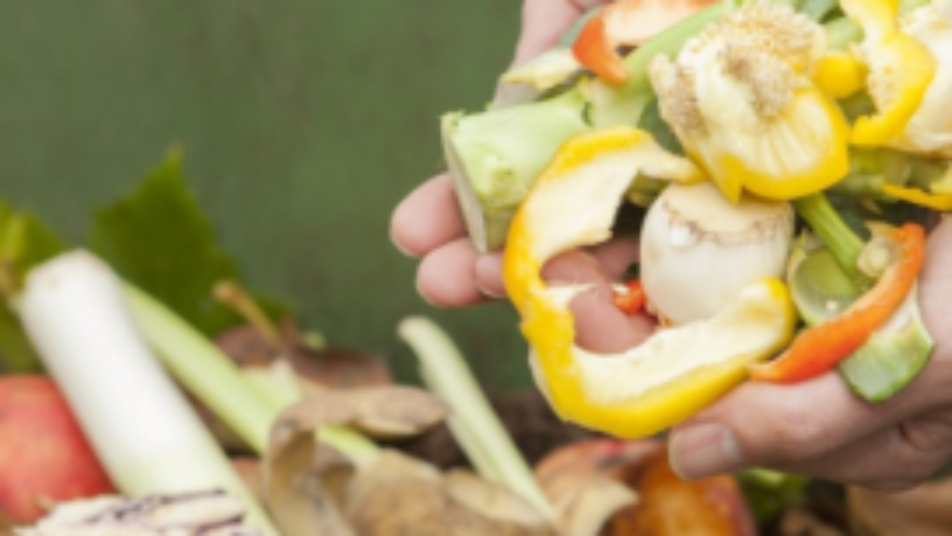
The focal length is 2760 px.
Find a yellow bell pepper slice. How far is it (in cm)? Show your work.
Position in the image: (652, 362)
Opposite edges: (551, 162), (691, 415)
Span in the image = √((691 − 551)² + (415 − 162)²) = 289 px
Real span ≈ 7.9 cm
Depth = focal length × real span / span in the image = 2760 × 7.9 / 289 = 75.4 cm
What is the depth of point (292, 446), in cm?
94.9
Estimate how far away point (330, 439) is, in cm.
98.5
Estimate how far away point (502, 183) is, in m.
0.78
